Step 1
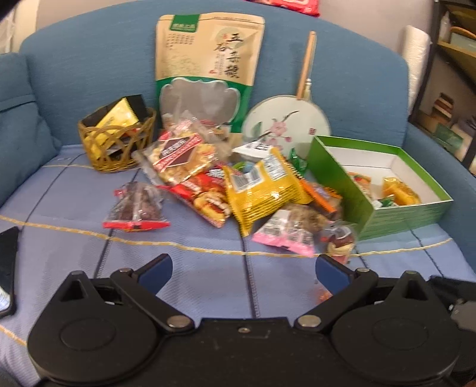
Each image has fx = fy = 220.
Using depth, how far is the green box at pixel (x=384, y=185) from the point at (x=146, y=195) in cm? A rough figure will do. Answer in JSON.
{"answer_cm": 41}
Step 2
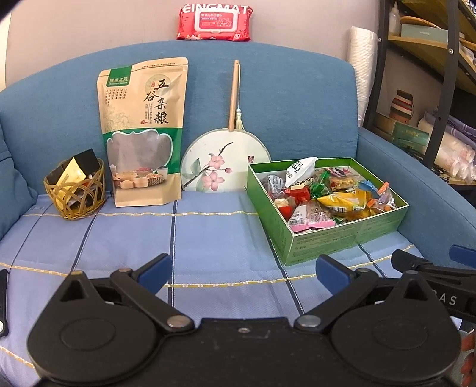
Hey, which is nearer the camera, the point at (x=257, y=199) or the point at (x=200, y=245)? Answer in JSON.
{"answer": "point at (x=200, y=245)"}
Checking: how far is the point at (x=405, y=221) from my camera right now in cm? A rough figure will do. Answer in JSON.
{"answer_cm": 37}
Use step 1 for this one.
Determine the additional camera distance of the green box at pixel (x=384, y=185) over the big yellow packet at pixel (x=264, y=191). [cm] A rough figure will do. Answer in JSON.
{"answer_cm": 10}
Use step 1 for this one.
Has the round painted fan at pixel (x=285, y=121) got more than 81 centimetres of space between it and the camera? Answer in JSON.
{"answer": false}
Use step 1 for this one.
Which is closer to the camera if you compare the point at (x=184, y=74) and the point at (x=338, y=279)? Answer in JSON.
{"answer": "point at (x=338, y=279)"}
